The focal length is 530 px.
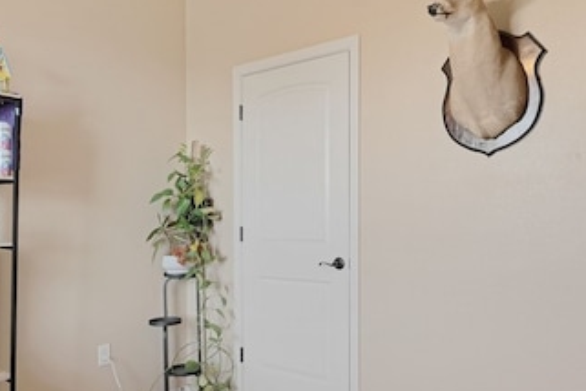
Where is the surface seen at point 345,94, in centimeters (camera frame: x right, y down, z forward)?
(28, -53, 288)

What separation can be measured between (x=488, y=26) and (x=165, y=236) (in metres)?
2.22

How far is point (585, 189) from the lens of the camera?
2161mm

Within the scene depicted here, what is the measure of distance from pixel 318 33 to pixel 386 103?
2.02ft

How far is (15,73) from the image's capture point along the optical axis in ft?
9.01

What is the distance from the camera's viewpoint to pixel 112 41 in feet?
10.5

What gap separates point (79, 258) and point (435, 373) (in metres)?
2.03

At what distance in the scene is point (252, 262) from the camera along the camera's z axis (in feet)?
10.7

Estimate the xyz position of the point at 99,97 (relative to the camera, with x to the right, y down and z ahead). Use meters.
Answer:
(-1.14, -0.56, 3.13)

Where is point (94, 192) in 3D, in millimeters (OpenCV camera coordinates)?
(-1165, -8, 3060)

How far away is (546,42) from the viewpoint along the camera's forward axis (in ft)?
7.49

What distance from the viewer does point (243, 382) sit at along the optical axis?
10.7ft

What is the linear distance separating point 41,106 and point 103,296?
1.12m

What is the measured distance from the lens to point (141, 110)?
11.0ft

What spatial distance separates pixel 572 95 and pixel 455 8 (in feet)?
1.96

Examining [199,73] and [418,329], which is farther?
[199,73]

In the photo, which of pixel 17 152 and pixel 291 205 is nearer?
pixel 17 152

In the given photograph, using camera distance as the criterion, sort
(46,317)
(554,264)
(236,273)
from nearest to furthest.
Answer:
(554,264), (46,317), (236,273)

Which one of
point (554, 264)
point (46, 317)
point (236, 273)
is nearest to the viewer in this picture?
point (554, 264)

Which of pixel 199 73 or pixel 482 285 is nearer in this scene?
pixel 482 285

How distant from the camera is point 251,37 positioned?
10.9ft

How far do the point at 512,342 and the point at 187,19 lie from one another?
286 centimetres

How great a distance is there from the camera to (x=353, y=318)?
2.77m
